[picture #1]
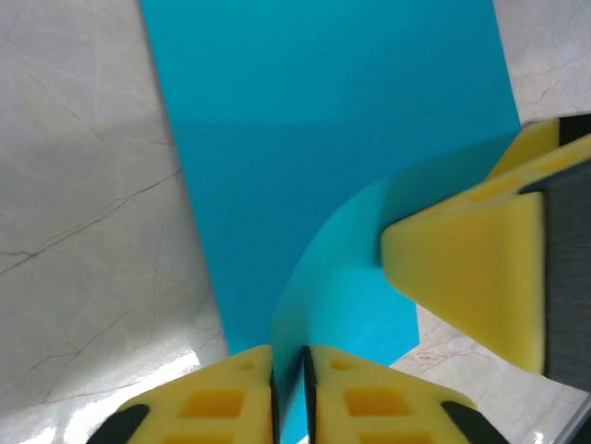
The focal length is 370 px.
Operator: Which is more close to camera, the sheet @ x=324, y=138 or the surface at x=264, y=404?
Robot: the surface at x=264, y=404
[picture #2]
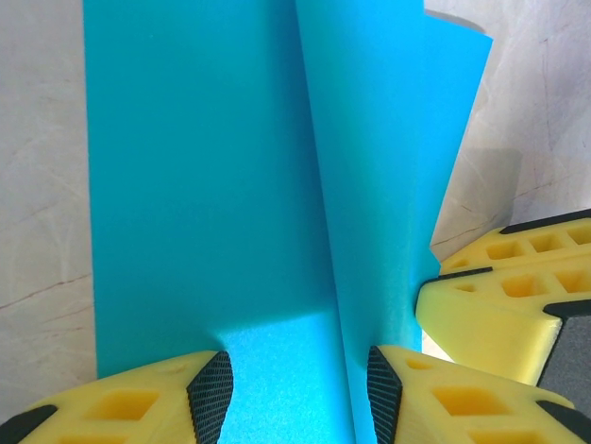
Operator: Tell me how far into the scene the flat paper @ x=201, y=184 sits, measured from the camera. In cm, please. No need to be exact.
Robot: 7 cm
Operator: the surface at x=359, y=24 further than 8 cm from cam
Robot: nope
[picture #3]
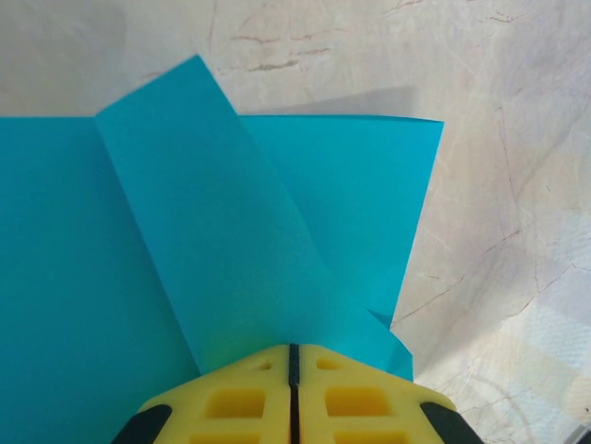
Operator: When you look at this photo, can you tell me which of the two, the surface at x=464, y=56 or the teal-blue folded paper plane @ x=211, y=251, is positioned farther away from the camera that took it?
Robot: the surface at x=464, y=56
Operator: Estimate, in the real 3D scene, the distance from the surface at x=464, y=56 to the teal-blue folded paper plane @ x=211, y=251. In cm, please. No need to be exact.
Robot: 8 cm
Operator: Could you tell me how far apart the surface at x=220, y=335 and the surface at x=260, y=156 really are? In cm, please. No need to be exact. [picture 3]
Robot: 4 cm
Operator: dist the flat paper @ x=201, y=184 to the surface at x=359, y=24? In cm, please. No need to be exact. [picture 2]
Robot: 4 cm
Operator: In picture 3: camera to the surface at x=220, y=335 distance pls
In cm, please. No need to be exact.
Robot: 8 cm
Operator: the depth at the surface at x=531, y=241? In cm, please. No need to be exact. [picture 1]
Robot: 7 cm
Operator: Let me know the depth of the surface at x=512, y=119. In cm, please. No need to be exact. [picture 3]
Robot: 12 cm
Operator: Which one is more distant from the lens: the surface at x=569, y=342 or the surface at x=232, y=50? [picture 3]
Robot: the surface at x=569, y=342
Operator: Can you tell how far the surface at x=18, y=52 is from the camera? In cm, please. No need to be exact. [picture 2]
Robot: 5 cm
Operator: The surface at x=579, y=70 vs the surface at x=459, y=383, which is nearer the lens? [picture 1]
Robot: the surface at x=459, y=383
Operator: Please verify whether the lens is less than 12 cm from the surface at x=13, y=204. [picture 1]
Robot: yep
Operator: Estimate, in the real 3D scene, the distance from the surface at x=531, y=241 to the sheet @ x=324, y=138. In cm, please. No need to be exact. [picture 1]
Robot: 8 cm
